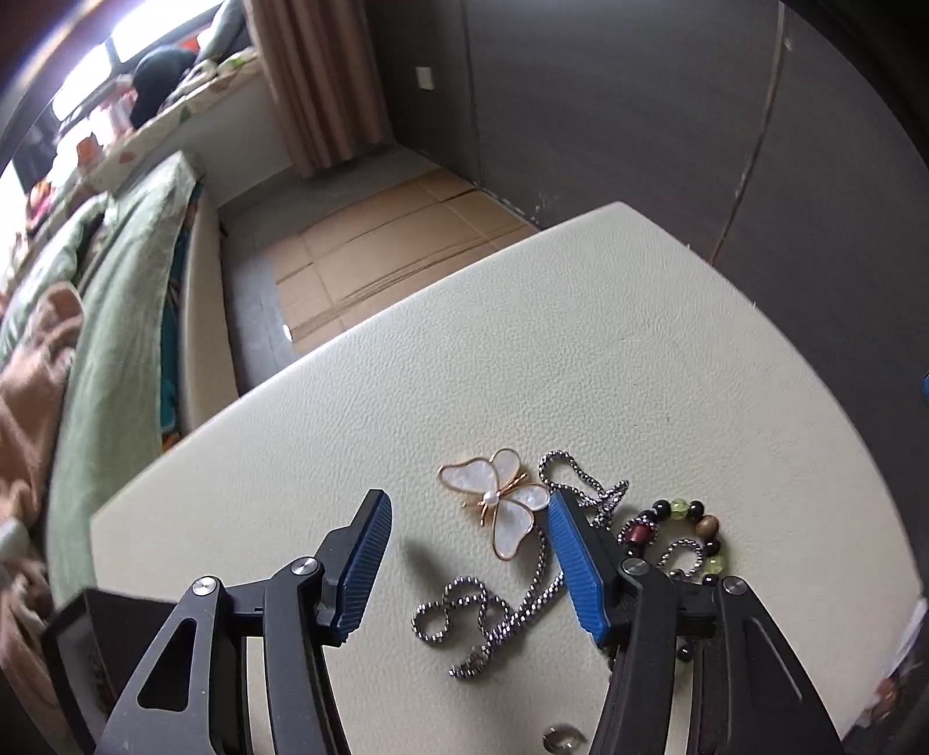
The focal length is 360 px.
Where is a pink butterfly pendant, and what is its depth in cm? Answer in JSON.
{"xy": [494, 478], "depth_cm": 13.0}
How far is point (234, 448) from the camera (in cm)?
14.7
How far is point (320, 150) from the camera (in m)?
1.037
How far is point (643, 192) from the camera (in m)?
0.503
